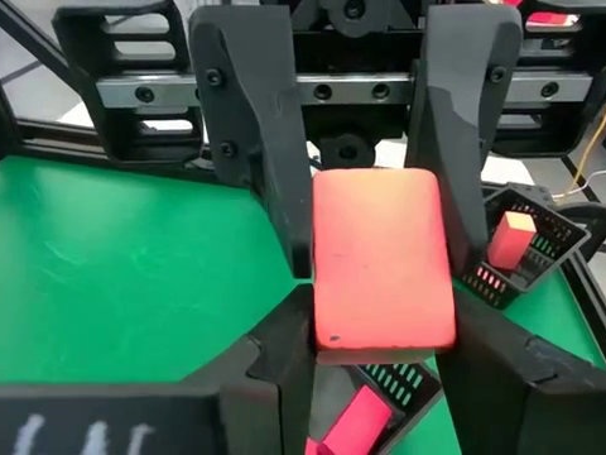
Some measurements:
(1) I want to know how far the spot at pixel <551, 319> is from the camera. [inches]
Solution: 15.9 inches.
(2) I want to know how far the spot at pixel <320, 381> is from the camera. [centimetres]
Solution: 34.2 centimetres.
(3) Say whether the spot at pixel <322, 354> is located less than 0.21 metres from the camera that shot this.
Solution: Yes.
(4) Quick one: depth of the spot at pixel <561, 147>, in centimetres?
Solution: 15.2 centimetres.
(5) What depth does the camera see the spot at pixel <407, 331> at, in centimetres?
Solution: 8.0 centimetres.
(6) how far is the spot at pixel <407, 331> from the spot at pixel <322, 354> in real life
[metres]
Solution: 0.019 metres.
